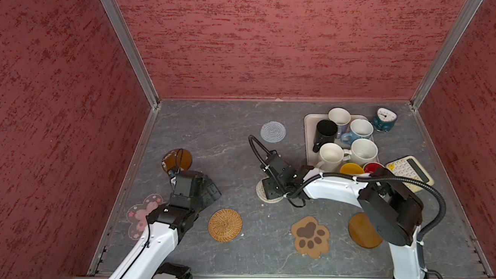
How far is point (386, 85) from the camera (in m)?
1.20
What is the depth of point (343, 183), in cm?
58.5
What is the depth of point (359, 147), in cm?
98.9
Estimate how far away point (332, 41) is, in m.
1.02
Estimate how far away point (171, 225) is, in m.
0.57
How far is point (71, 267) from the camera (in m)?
0.78
